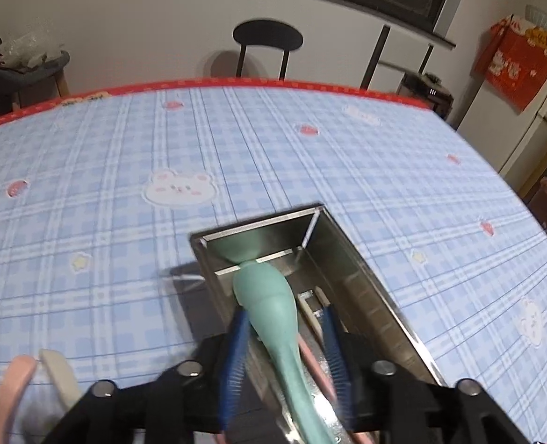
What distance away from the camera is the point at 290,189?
0.27m

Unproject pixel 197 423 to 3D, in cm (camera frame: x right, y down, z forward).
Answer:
(-2.0, 5.0, 5.8)

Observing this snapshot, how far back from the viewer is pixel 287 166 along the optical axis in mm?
295

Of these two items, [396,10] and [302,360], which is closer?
[302,360]

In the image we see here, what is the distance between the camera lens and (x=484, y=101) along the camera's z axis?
131.6 cm

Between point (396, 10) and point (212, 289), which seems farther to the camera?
point (396, 10)

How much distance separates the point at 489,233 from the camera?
0.972 ft

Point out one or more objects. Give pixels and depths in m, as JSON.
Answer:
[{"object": "teal spoon", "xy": [271, 304], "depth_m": 0.166}, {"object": "steel tray", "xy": [374, 284], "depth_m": 0.165}, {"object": "chair", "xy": [269, 36], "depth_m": 0.856}]

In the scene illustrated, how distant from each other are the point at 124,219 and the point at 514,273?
420mm

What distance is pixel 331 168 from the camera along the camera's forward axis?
0.31m

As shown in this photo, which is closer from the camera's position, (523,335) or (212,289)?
(212,289)

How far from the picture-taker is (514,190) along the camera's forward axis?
1399mm

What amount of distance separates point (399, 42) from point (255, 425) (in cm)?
160.5

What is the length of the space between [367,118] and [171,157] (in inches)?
12.29

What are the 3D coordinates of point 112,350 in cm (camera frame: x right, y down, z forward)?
(-10.0, 7.7, 14.4)

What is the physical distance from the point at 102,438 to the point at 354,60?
150.1 centimetres

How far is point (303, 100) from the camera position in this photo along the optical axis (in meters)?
0.42

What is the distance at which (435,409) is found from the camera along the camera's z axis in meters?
0.05
